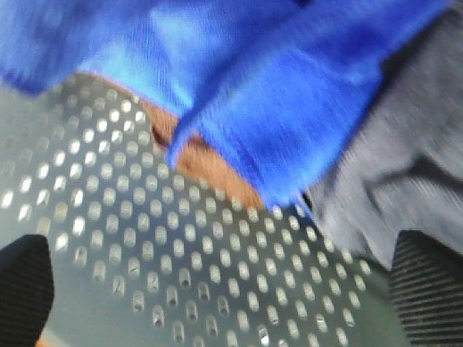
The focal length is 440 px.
The planar move that aligns the end effector with the grey cloth at (x=410, y=169) is 7 cm to the right and 0 cm up.
Looking through the wrist camera, the vertical separation between the gripper's forward line and the royal-blue towel at (x=232, y=45) is 5 cm up.
The approach depth from the fingertips to the grey perforated basket at (x=117, y=248) is about 6 cm.
Compared with the jaws, the grey perforated basket at (x=117, y=248) is off to the left.
Along the gripper's pointing direction, the grey cloth at (x=410, y=169) lies ahead of the fingertips by 5 cm.
